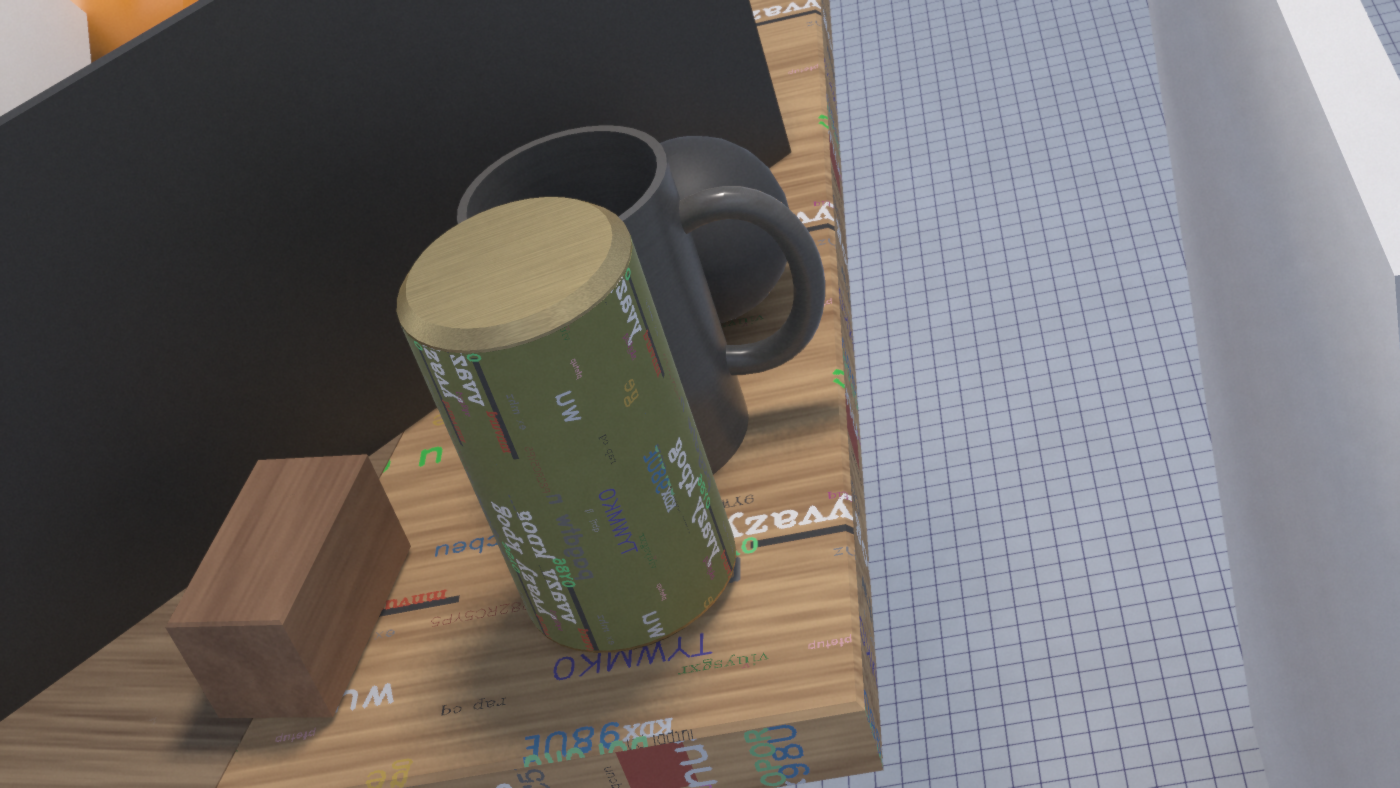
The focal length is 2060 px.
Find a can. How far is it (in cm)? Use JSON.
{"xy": [570, 421], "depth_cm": 54.4}
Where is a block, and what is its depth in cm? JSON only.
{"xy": [291, 588], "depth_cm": 59.6}
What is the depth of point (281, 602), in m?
0.592
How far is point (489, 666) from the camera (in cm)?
61.2
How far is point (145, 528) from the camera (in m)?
0.660
